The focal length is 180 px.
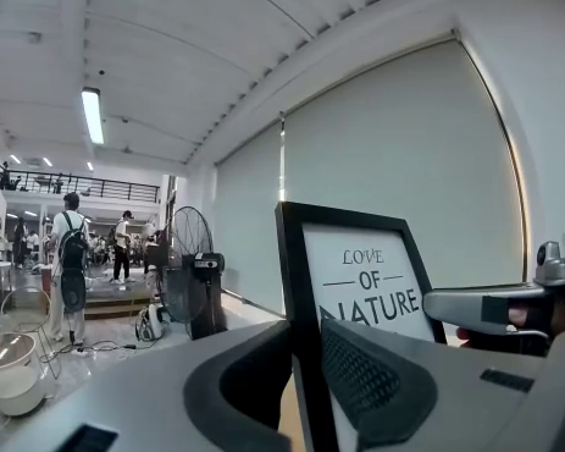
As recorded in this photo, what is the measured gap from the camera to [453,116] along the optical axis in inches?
34.20

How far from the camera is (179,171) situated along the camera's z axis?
14.108 feet

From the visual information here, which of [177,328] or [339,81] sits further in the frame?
[177,328]

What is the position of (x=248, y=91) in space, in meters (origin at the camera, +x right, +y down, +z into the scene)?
(-0.515, -1.865, 2.254)

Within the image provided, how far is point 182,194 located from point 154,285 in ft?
7.873

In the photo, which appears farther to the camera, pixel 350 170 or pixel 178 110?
pixel 178 110

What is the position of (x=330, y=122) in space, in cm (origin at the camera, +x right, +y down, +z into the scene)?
(45.9, -105.3, 169.0)

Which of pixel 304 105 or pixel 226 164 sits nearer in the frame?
pixel 304 105

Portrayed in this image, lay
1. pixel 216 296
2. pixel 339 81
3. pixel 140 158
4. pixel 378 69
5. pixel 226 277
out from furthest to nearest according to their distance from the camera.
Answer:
pixel 140 158, pixel 226 277, pixel 216 296, pixel 339 81, pixel 378 69

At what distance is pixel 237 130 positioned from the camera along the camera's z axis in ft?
8.963

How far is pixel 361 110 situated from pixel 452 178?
3.270 ft

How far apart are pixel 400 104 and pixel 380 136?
0.330m

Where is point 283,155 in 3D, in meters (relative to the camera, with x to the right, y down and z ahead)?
(0.004, -0.854, 2.173)

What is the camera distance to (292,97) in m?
1.967

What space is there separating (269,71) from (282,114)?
1.872 feet

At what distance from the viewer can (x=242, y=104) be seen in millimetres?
2428

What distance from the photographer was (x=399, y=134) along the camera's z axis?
3.872 feet

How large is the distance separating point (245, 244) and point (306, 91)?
2149mm

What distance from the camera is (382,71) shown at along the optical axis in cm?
126.7

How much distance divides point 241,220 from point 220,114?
1774mm

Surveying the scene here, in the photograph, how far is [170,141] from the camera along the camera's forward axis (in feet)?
10.899

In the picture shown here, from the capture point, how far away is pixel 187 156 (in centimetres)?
408.2

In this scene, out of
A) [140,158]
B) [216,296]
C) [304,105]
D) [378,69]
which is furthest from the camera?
[140,158]
